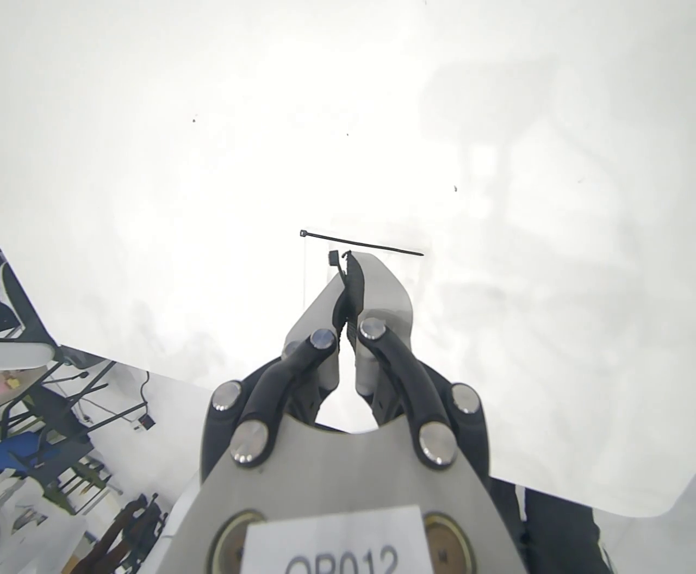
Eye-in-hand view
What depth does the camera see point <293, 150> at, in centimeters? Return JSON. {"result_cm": 20.6}
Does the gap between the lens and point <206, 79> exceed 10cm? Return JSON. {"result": true}
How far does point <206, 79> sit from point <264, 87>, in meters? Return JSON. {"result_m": 0.059}
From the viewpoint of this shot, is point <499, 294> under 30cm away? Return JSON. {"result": true}
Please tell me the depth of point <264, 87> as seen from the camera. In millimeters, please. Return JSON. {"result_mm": 194}
